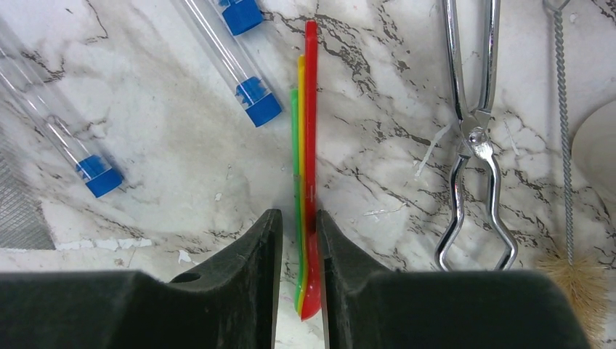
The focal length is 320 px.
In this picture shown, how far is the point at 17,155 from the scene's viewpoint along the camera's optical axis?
0.147m

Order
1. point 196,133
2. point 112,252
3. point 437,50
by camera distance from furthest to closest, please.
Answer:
point 112,252
point 196,133
point 437,50

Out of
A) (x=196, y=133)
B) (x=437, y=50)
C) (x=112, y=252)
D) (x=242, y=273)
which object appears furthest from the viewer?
(x=112, y=252)

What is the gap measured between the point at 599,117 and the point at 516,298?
126 millimetres

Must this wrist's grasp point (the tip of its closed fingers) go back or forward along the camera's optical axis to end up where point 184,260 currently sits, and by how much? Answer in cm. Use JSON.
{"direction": "forward", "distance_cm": 1.9}

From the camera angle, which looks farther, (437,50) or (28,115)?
(28,115)

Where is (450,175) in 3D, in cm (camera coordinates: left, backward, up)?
(-6.1, -13.8, 0.0)

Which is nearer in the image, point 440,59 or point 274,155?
point 440,59

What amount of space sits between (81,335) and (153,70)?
0.121m

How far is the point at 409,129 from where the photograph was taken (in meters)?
0.131

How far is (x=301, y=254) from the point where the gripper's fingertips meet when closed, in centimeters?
2.2

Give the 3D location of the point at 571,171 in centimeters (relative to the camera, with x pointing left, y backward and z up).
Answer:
(-11.2, -13.3, 0.2)

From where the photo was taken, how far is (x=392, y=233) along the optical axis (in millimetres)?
152

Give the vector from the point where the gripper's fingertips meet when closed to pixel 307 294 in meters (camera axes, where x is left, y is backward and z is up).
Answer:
(-0.004, -0.017, -0.043)

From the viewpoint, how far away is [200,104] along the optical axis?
0.132 metres

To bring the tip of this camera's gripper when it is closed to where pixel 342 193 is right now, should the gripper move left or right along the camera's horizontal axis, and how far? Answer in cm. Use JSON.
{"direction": "right", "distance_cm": 2.0}

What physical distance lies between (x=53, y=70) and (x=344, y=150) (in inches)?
4.97

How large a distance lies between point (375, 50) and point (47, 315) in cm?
11.8

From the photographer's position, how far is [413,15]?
0.371 feet

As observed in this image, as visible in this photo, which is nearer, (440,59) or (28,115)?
(440,59)

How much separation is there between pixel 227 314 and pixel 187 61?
10.5cm

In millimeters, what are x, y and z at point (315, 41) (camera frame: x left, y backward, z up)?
(-2, -117, 50)

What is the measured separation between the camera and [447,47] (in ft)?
0.381

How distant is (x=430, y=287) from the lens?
0.032 metres

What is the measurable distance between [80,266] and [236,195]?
0.347ft

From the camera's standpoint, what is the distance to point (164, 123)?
0.136 meters

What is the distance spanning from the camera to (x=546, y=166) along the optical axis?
0.133m
